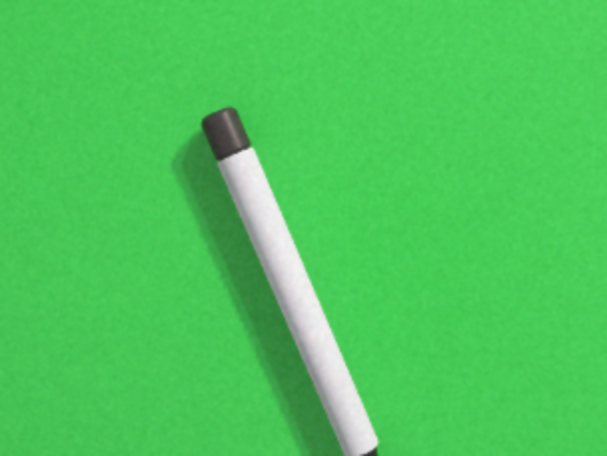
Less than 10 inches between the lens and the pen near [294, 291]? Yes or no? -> Yes.
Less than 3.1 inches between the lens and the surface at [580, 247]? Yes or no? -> No.
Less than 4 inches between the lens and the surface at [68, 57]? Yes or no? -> No.
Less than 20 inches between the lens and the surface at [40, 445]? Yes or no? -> Yes.
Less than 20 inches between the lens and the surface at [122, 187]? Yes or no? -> Yes.
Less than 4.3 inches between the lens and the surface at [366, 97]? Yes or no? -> No.
